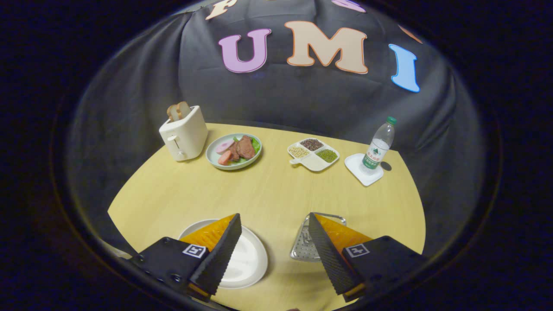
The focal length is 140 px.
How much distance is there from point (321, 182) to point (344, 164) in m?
0.133

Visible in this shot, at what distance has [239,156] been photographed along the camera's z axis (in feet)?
1.581

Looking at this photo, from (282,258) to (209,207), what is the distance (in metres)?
0.240

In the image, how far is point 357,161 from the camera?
1.510ft

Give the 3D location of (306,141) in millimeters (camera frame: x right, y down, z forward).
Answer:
(110, -88, 555)

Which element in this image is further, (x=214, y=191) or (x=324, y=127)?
(x=324, y=127)

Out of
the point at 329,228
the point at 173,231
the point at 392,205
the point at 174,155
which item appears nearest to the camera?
the point at 329,228

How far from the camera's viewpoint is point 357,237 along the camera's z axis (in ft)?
0.273

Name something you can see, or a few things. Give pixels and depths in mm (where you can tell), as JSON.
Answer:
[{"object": "white plate", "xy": [248, 259], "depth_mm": 222}, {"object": "white coaster", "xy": [363, 169], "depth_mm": 411}, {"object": "water bottle", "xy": [379, 147]}, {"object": "table", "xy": [268, 194], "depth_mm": 377}, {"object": "metal cutlery holder", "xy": [304, 246], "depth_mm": 233}]

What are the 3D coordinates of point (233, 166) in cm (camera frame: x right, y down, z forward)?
(-14.4, 2.1, 42.4)

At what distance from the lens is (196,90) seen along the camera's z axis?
65.9 cm

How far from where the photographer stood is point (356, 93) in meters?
0.480

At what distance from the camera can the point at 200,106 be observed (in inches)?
29.12

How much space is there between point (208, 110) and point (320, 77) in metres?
0.671

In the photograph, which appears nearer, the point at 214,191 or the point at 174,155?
the point at 214,191

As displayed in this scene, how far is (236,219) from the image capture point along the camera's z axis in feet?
0.422

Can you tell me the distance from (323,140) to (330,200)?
1.066ft

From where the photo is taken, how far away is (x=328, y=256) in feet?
0.246
